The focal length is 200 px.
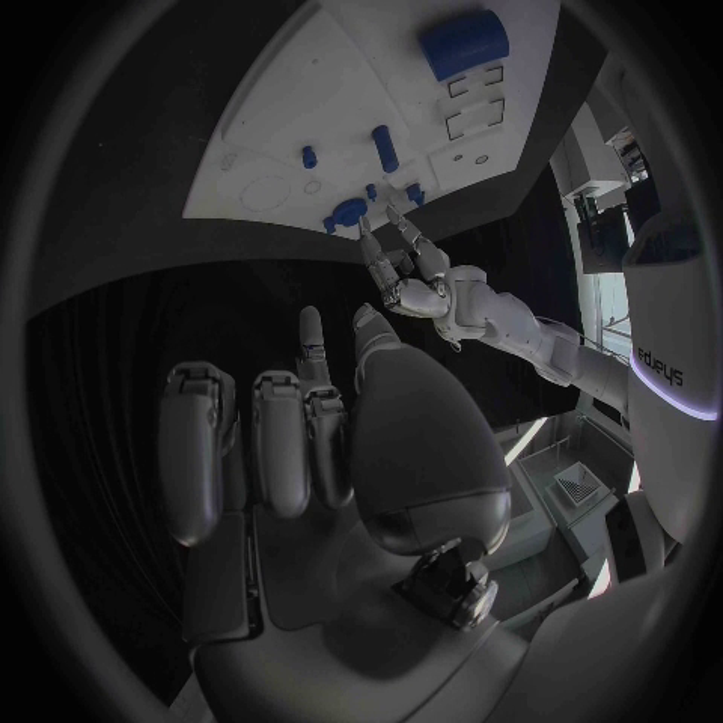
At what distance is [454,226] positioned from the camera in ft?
1.881

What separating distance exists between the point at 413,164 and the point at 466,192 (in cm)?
20.0

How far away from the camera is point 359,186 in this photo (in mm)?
255

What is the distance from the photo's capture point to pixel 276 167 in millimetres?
169

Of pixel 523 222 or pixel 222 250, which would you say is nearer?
pixel 222 250

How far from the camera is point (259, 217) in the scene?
9.60 inches

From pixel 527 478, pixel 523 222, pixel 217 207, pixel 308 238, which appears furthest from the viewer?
pixel 527 478

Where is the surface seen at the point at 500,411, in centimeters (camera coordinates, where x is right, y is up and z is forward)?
(106.4, -30.4, 125.4)

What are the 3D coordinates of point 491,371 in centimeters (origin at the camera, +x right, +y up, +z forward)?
(89.1, -5.7, 116.1)

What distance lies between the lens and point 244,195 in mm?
186

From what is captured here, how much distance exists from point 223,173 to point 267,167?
0.151 ft

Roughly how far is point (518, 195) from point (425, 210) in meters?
0.301

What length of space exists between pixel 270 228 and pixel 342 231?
0.560 ft

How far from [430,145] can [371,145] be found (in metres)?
0.090

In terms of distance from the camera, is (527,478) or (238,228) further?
(527,478)

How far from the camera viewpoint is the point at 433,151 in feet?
0.680

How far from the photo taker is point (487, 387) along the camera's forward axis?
1.206m

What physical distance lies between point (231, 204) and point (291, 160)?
0.304 ft

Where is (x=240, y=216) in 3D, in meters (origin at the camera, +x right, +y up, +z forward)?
(-0.156, 0.155, 0.219)

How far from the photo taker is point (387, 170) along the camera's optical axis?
0.159 meters

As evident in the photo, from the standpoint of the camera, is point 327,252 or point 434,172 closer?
point 434,172

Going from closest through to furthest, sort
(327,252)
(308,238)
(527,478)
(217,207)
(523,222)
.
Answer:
(217,207), (308,238), (327,252), (523,222), (527,478)

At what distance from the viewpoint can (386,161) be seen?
0.503 ft
